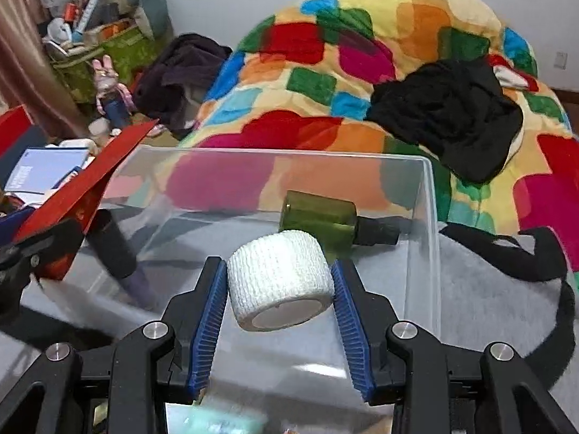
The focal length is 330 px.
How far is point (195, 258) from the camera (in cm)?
27.4
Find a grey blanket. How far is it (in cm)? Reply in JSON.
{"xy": [499, 302], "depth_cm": 18.5}
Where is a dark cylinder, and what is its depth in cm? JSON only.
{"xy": [117, 248], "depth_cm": 19.4}
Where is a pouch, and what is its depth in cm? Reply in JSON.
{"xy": [84, 190], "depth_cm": 17.5}
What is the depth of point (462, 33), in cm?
64.8
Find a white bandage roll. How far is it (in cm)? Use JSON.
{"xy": [279, 285], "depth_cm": 10.0}
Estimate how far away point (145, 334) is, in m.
0.073
